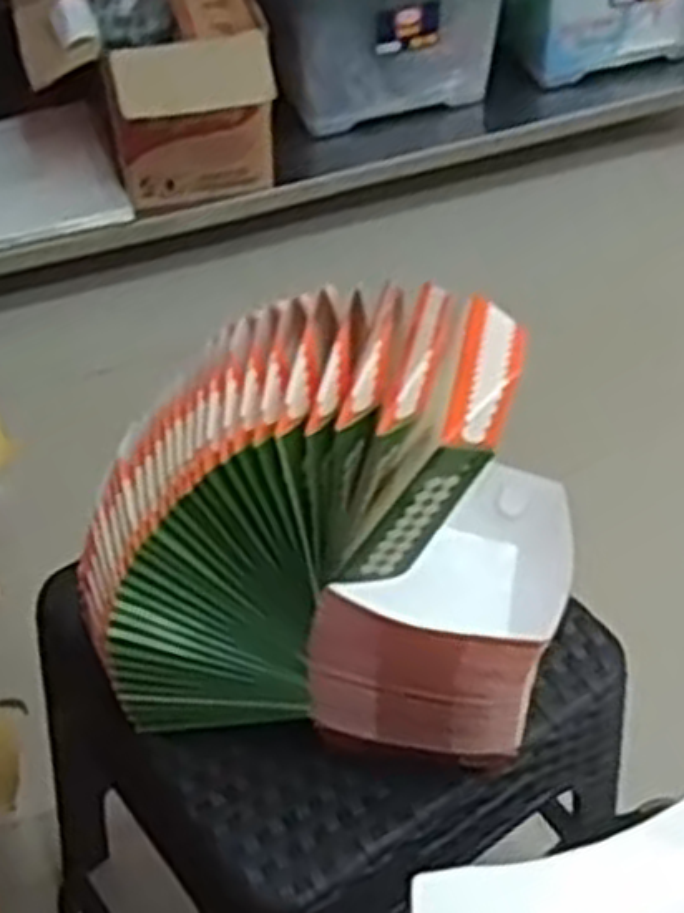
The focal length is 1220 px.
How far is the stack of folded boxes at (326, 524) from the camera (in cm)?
59.4
